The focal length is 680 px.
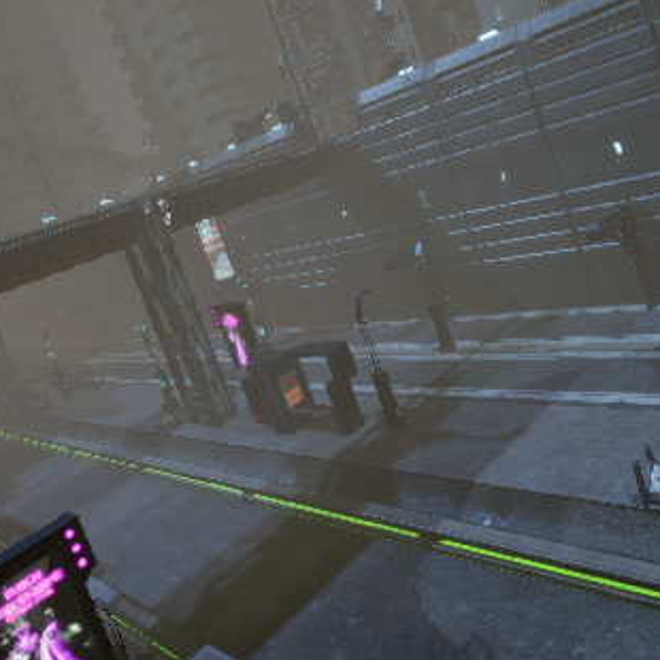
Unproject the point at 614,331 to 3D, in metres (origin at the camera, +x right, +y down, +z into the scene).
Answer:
(12.38, -0.08, 29.23)

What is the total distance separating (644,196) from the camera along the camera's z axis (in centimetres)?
2870

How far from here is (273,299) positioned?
52.0 meters

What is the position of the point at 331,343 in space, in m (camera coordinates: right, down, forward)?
(0.11, 0.41, 28.52)

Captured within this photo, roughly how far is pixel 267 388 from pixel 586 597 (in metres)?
17.0

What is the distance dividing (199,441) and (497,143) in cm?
2099

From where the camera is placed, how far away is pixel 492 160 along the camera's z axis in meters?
33.5

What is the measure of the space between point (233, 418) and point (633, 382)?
2001cm

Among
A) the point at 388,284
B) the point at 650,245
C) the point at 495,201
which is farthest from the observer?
the point at 388,284

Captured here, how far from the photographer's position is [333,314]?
47899 mm

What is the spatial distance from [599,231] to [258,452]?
17423 mm

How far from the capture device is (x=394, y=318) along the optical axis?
143 ft

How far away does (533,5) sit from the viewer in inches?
1661

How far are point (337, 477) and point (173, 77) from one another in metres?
61.0

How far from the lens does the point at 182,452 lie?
36.4 meters

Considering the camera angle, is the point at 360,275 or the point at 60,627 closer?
the point at 60,627

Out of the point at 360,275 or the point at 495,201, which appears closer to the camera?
the point at 495,201

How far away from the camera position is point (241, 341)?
108 feet

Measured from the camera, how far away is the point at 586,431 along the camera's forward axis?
2235 centimetres

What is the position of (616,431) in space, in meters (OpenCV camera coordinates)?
(9.07, 3.07, 21.68)

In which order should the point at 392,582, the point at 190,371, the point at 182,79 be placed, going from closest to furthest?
1. the point at 392,582
2. the point at 190,371
3. the point at 182,79

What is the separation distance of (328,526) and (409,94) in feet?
75.4

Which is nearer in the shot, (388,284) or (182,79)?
(388,284)
